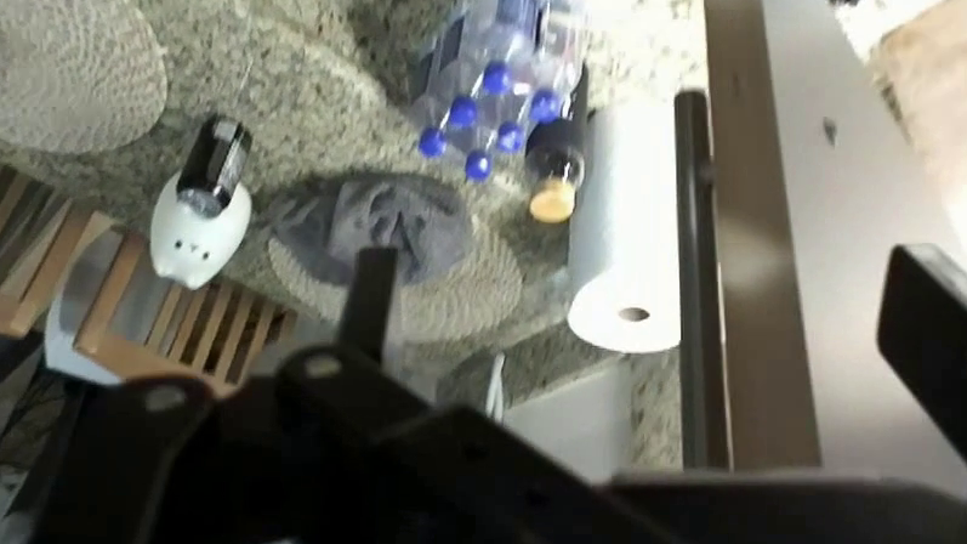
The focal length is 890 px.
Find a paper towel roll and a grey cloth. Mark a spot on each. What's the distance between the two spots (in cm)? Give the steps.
Paper towel roll: pixel (624, 265), depth ≈ 102.9 cm
Grey cloth: pixel (364, 210), depth ≈ 115.2 cm
Gap in the image plane ≈ 32.2 cm
Depth gap = 115.2 − 102.9 = 12.3 cm
Distance = √(gap in the image plane² + depth gap²) = √(32.2² + 12.3²) = 34.5 cm
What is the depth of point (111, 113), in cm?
112.7
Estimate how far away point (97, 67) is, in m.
1.059
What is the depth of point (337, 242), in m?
1.184
